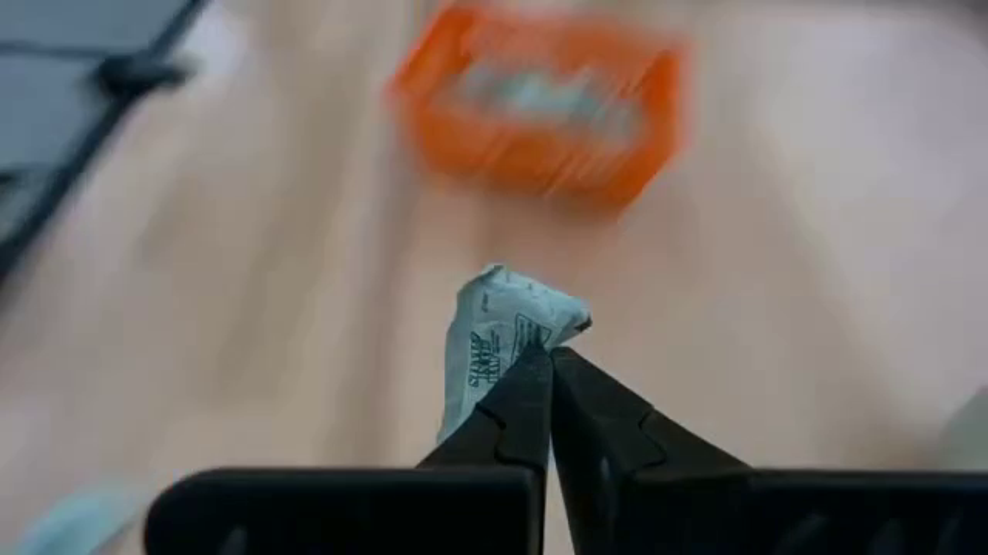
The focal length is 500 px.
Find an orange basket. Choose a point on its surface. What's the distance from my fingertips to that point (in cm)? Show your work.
Where the fingertips would meet: pixel (545, 366), depth ≈ 10.9 cm
Orange basket: pixel (541, 156), depth ≈ 27.5 cm
Forward = object depth − fingertip depth = 27.5 − 10.9 = 16.6 cm
Right of the fingertips ≈ 1.4 cm
Down from the fingertips ≈ -8.8 cm
Straight-line distance = √(forward² + right² + down²) = √(16.6² + 1.4² + (-8.8)²) = 18.8 cm
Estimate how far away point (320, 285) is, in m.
0.243
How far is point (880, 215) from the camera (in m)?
0.292
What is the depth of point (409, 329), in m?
0.233
